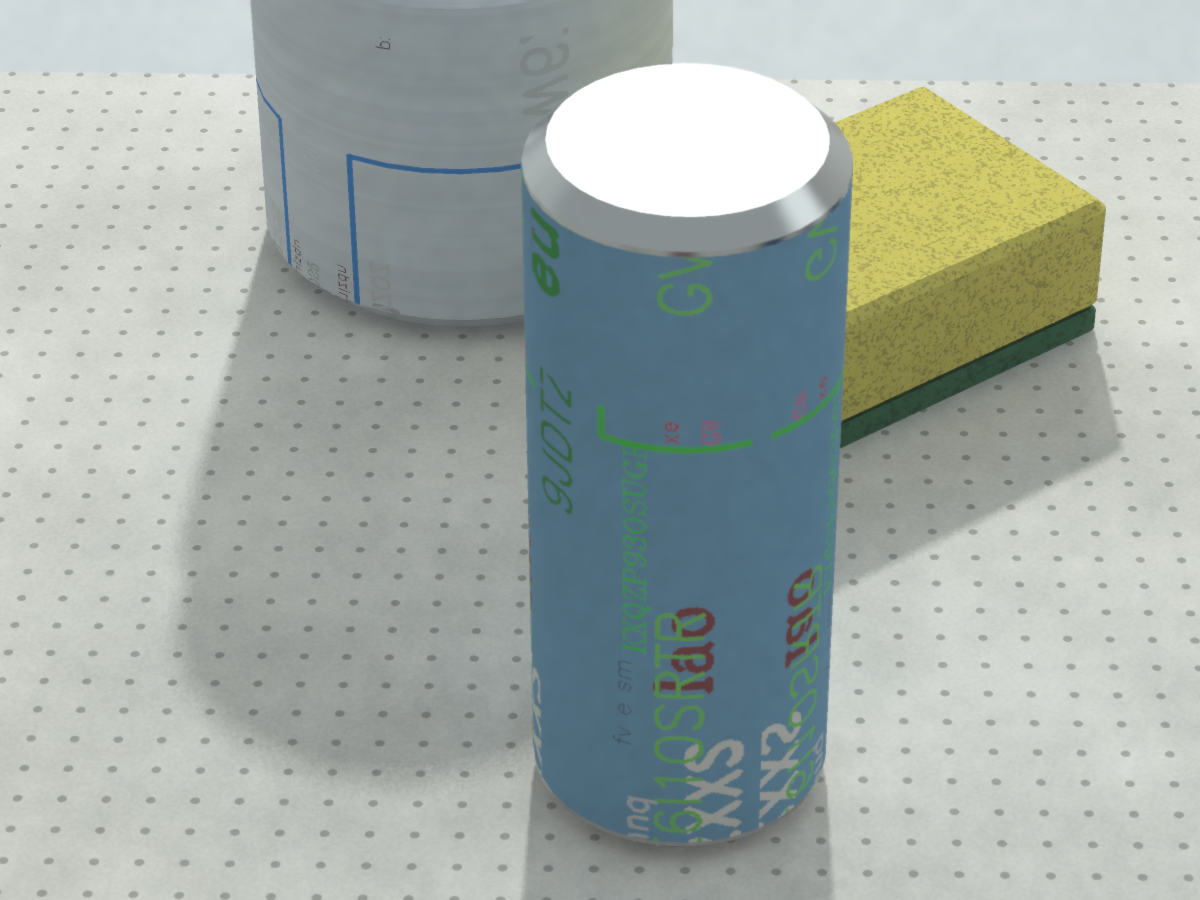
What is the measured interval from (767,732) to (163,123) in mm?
275

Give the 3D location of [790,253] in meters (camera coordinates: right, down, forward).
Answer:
(0.030, -0.031, 0.553)

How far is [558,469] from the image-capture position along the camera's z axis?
585 millimetres

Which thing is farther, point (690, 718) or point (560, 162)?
point (690, 718)

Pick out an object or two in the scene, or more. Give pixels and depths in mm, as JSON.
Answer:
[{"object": "can", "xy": [683, 446], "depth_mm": 569}]

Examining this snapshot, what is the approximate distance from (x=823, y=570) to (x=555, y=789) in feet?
0.219

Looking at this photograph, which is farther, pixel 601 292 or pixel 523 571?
pixel 523 571

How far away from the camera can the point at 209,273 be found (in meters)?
0.771

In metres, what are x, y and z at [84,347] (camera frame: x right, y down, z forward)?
(-0.109, -0.022, 0.750)

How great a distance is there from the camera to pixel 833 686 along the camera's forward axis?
66.3 cm

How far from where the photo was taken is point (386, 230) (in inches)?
28.98

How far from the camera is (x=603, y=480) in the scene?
1.896 feet

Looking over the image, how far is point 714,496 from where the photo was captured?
0.576m

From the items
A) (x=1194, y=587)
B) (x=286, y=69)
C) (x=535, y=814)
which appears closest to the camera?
(x=535, y=814)

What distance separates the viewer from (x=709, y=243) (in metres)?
0.547

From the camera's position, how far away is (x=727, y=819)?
2.035 ft

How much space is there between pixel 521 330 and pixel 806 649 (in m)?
0.165

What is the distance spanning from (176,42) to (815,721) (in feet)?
4.979
